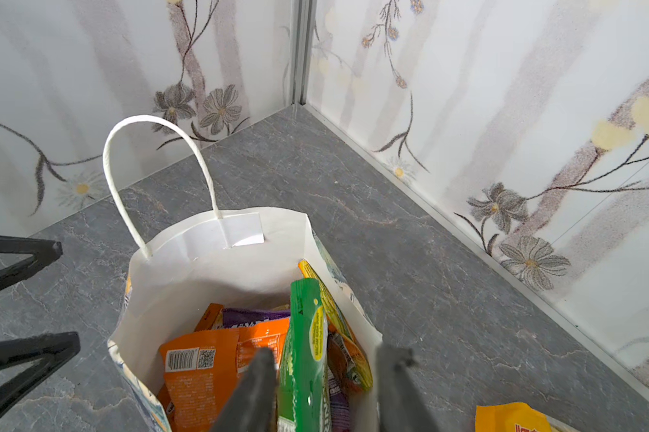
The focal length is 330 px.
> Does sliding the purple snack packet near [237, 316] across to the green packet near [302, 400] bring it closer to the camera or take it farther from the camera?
closer
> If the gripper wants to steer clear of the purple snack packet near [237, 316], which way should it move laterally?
right
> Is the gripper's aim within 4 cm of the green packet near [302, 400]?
nope
